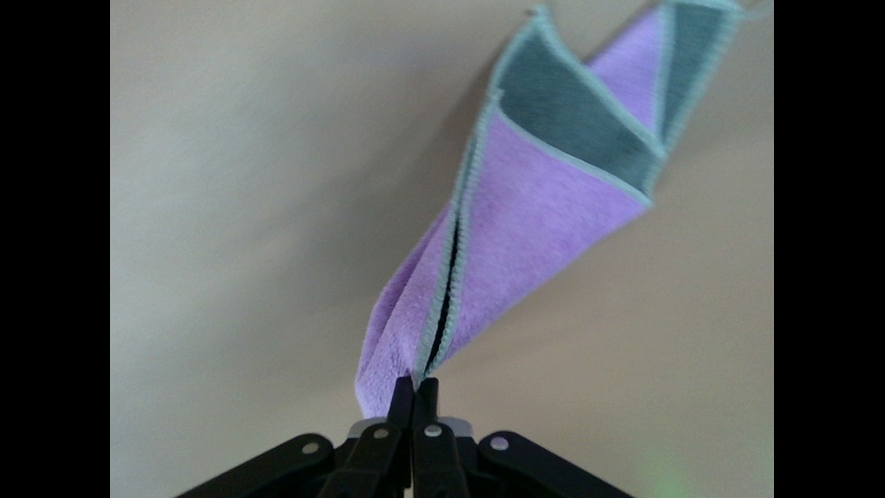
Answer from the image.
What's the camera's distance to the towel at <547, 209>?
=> 21.5 cm.
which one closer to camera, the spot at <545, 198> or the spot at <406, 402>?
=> The spot at <406, 402>.
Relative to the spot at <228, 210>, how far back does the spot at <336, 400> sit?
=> 10.9 cm.
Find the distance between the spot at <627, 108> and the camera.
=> 20.6 cm.
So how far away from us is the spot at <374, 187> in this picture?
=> 25.1 cm.
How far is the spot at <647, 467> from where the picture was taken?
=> 39.3 cm.
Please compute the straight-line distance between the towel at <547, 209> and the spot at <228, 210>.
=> 20.9 cm.
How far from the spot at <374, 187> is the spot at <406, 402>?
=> 14.9 cm.
